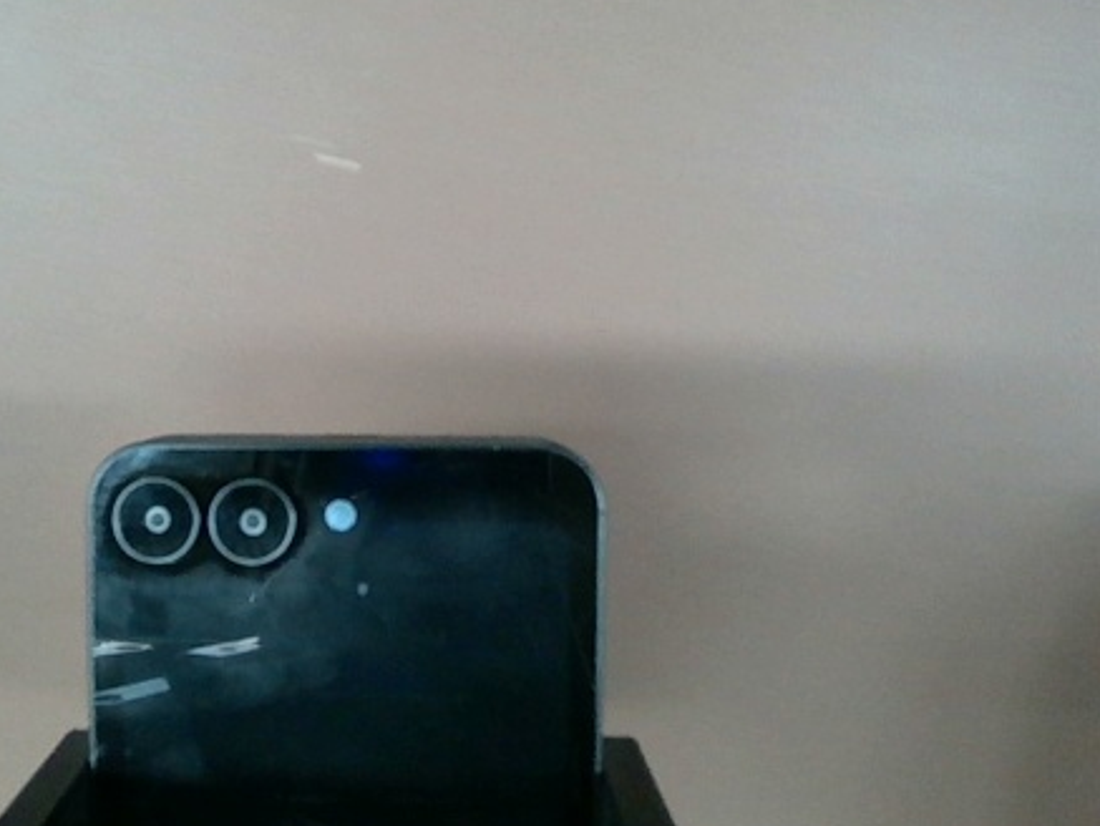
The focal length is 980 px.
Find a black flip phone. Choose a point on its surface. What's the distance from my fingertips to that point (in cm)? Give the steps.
Where the fingertips would meet: at (359, 774), depth ≈ 16.4 cm
Black flip phone: at (348, 741), depth ≈ 14.0 cm
Forward = object depth - fingertip depth = 14.0 - 16.4 = -2.4 cm
Right of the fingertips ≈ 0.0 cm
Down from the fingertips ≈ -1.3 cm
Distance = √(forward² + right² + down²) = √((-2.4)² + 0.0² + (-1.3)²) = 2.7 cm
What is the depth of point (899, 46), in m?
0.283
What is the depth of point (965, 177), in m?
0.292
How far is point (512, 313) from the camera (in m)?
0.289
